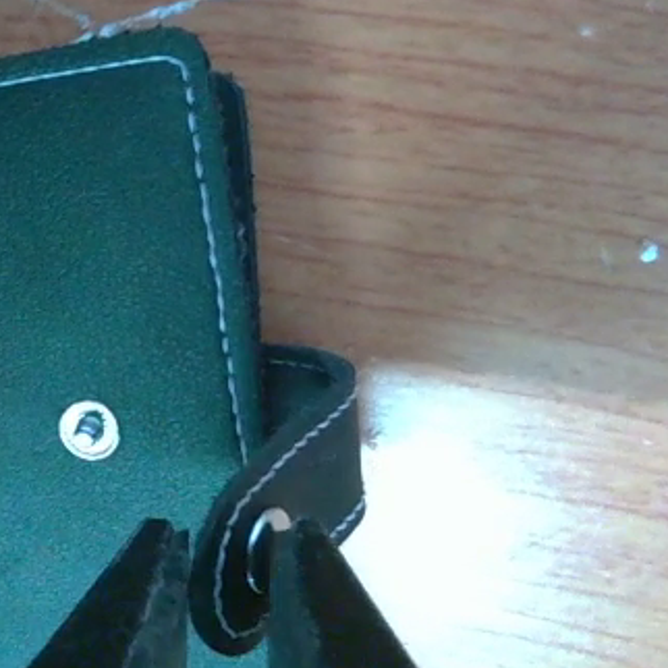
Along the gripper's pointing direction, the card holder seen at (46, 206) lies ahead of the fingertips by 30 millimeters.
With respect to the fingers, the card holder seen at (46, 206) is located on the left.
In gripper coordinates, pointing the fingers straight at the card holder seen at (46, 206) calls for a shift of 26 millimeters to the left and 31 millimeters up.
